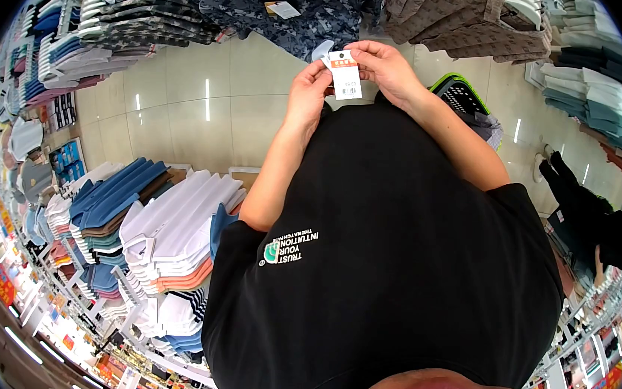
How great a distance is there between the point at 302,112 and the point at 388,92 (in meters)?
0.150

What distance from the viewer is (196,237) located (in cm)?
81.7

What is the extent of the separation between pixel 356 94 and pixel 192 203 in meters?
0.930

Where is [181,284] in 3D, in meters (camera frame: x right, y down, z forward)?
(-0.522, 0.354, 0.764)

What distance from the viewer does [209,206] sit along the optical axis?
3.271ft

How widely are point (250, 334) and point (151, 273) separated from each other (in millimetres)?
782

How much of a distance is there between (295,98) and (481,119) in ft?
3.836

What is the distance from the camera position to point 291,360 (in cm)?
15.0

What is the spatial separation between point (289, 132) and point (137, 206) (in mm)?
1021

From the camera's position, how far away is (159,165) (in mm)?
1312

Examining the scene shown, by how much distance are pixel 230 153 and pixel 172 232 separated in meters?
0.929

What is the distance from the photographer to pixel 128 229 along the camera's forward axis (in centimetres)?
77.8

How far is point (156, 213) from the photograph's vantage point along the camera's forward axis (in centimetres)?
90.7

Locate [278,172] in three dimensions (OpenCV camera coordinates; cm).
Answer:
(-5.5, -3.7, 39.0)

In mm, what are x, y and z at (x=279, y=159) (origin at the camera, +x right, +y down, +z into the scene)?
(-53, -59, 383)

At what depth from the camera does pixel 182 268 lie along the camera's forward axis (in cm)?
74.7

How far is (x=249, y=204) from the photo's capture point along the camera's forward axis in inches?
16.07

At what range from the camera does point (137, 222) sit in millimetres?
828
